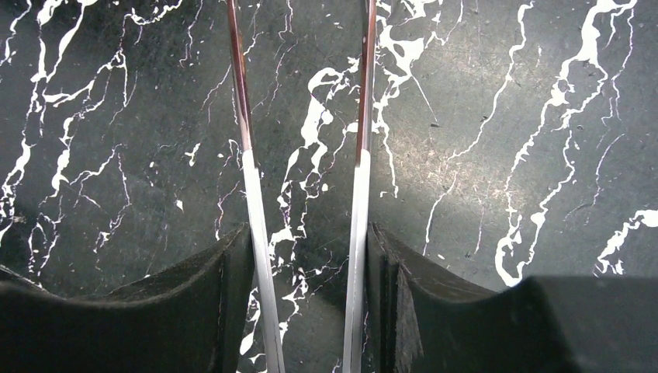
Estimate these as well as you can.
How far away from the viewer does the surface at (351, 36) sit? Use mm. Approx. 208 millimetres.
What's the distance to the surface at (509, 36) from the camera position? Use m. Approx. 0.193 metres.
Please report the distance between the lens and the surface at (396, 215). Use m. Approx. 0.200 metres.
